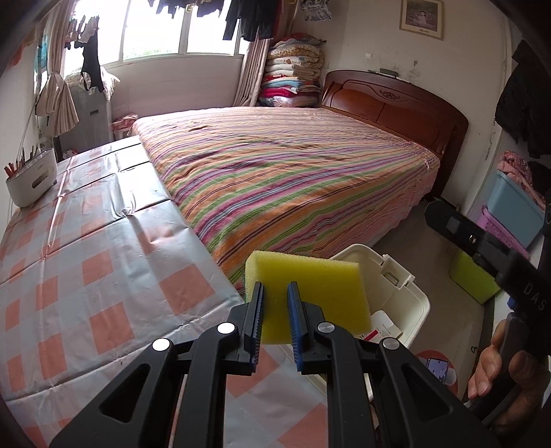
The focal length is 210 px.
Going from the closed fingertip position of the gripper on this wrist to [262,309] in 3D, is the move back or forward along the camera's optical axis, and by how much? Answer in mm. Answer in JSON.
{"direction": "back", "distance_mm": 27}

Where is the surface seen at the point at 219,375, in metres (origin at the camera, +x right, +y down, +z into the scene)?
(-0.018, 0.046, 0.056)

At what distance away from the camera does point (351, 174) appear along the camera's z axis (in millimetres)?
573

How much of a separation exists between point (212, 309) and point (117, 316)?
12.2 centimetres

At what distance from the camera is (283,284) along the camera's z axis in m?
0.13

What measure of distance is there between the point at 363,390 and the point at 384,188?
71.8cm

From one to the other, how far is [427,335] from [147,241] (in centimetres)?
105.8

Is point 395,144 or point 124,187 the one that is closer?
point 124,187

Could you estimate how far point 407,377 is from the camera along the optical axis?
5.0 cm

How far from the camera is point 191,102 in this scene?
2.15m

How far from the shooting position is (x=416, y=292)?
10.38 inches

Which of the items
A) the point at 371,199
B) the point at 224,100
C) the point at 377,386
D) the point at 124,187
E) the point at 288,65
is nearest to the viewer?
the point at 377,386

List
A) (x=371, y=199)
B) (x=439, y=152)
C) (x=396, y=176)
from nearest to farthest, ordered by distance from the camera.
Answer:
(x=371, y=199) < (x=396, y=176) < (x=439, y=152)

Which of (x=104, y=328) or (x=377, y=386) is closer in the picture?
(x=377, y=386)

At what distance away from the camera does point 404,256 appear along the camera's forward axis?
1057mm

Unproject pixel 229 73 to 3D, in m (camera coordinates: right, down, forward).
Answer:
(-0.610, -2.155, 2.183)

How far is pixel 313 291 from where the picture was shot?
136mm

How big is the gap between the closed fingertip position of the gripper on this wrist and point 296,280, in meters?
0.01

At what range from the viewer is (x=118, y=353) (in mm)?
153

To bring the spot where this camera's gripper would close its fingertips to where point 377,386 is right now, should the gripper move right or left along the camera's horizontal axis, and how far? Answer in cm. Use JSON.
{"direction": "right", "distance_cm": 3.8}

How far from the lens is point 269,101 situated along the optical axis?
92.25 inches

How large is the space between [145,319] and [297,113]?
170.8cm

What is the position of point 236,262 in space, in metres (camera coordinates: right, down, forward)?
(-0.060, 0.043, 0.319)

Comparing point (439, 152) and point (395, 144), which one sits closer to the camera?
point (395, 144)

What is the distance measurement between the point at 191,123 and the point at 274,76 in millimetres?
2003

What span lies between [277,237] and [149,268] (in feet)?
0.70

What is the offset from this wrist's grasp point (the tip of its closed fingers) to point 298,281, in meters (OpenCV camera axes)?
(0.015, -0.004, 0.003)
